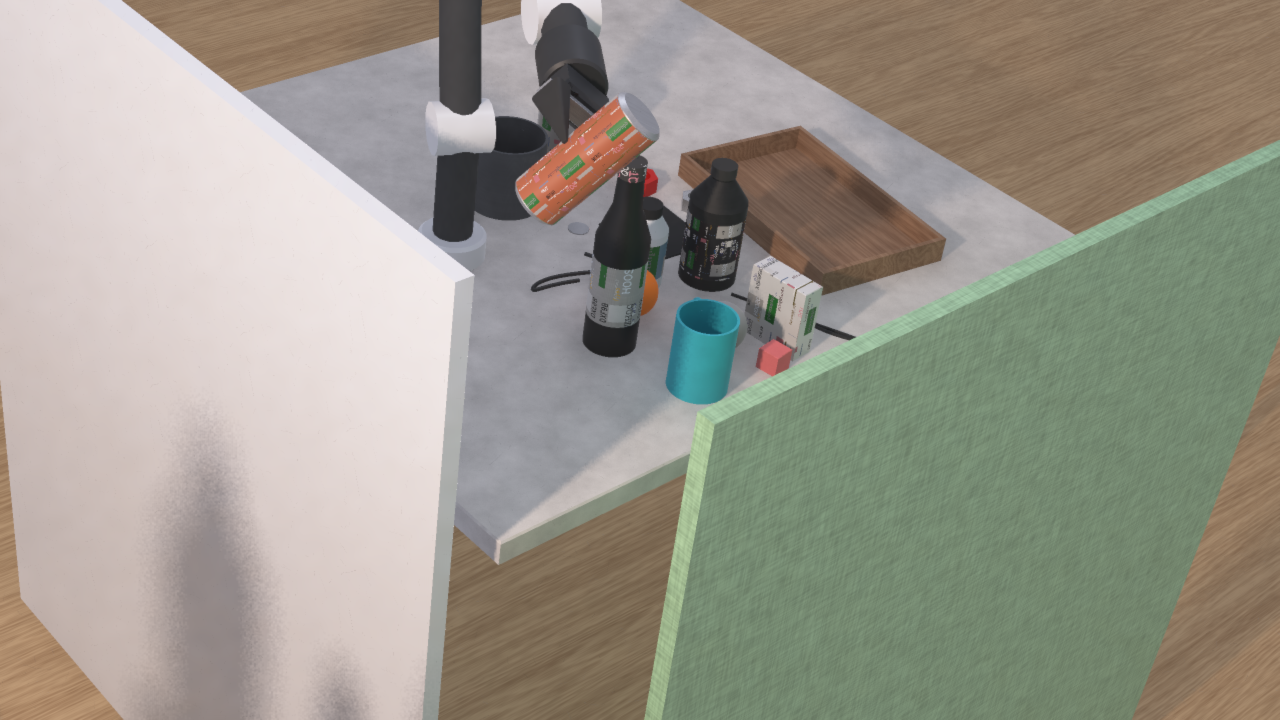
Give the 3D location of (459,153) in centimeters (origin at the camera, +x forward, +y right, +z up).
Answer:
(212.9, -19.9, 22.7)

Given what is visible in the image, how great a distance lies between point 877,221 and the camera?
2.407m

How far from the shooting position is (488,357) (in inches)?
82.12

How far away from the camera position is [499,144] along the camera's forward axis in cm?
234.8

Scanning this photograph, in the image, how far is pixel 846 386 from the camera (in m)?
1.635

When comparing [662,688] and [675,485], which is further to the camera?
[675,485]

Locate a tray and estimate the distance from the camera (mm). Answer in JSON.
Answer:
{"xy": [819, 210], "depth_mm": 2411}

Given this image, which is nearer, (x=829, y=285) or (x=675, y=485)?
(x=829, y=285)

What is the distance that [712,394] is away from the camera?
205.9 cm

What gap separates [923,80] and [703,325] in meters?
2.377

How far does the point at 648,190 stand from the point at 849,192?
0.867 ft

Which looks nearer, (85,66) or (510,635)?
(85,66)

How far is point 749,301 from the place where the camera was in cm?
215.9

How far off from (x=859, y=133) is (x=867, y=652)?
2.895 feet

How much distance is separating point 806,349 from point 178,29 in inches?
92.96

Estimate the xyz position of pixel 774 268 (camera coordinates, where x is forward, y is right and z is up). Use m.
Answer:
(2.131, 0.148, 0.101)

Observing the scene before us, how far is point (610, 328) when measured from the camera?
2090 millimetres

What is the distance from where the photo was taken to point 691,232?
7.248ft
